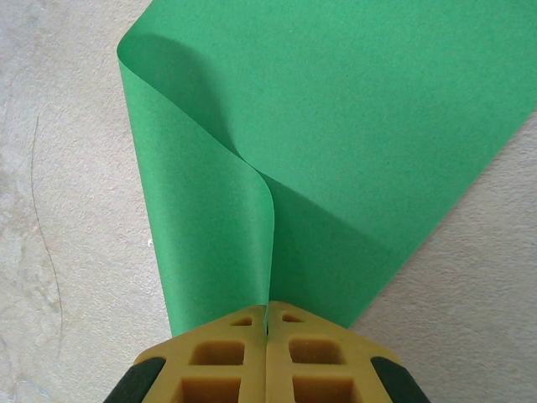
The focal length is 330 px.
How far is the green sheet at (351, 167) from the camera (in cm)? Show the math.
Real size ≈ 9.4 cm
Edges: (139, 167), (484, 167)
Size in the image = 484 - 139 = 345 px
Depth = focal length · real size / size in the image = 330 · 9.4 / 345 = 9.0 cm
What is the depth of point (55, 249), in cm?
12.8
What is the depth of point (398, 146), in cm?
7.7
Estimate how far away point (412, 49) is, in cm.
7.4
